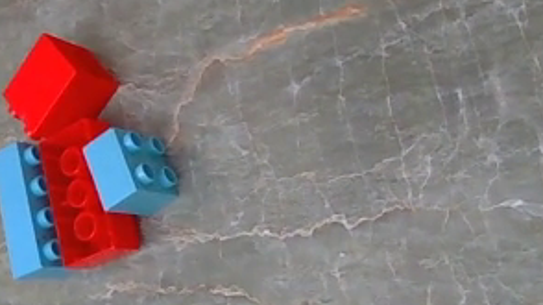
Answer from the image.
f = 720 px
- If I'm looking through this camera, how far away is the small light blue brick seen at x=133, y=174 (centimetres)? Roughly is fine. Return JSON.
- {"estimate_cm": 31}
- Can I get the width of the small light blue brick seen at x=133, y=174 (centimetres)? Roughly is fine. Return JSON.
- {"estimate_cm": 4}
